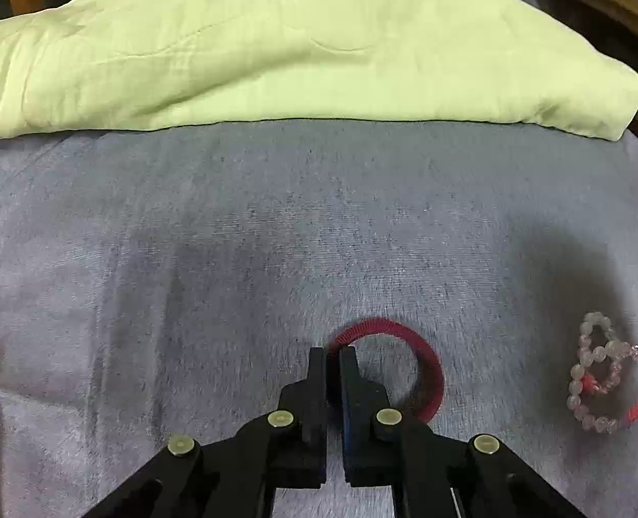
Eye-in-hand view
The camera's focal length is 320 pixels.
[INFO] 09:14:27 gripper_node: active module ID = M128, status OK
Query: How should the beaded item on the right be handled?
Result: It should be lifted gently, without pulling hard, so that the beads do not come loose.
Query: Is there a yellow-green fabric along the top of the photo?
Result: Yes, a yellow-green fabric lies along the top of the photo.
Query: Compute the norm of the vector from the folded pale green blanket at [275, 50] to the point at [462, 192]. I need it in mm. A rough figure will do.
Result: Straight line: 162 millimeters.
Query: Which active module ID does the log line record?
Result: The log line records the active module ID as M128.
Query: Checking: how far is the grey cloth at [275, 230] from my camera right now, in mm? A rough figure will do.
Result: I'd say 163 millimeters.
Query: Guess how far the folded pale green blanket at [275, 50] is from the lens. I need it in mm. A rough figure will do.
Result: Approximately 190 millimeters.
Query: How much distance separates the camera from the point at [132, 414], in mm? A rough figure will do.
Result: I'd say 113 millimeters.
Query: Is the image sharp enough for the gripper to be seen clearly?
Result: The gripper is in reasonably clear focus, and its edges and round fasteners are easy to distinguish.
